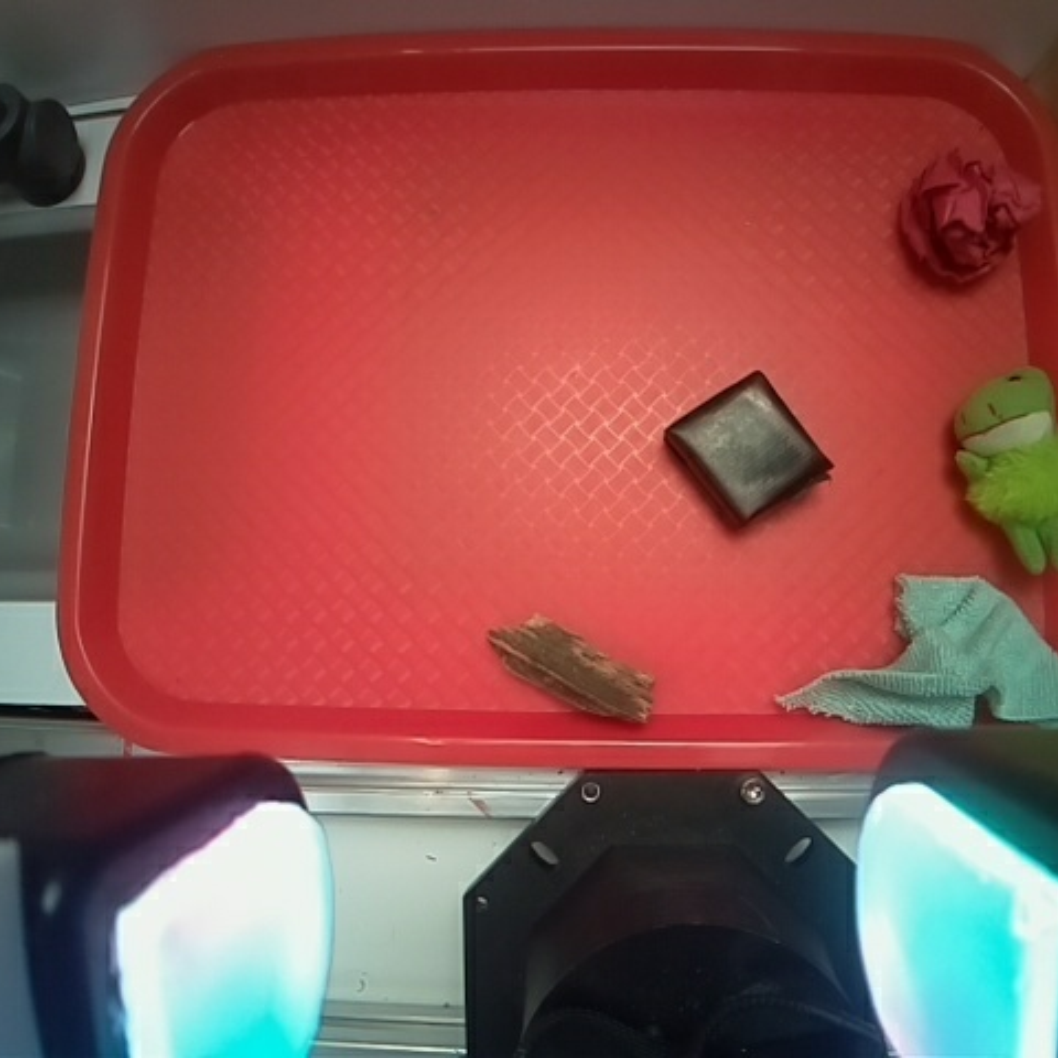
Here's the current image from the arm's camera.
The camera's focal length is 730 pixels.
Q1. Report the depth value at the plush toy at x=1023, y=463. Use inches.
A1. about 10.7 in

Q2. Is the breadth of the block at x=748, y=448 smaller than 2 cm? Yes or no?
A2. no

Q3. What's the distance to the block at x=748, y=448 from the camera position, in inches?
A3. about 10.9 in

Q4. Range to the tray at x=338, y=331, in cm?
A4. about 31.4 cm

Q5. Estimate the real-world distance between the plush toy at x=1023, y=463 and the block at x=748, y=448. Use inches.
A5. about 4.2 in

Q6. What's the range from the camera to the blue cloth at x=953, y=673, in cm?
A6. about 27.6 cm

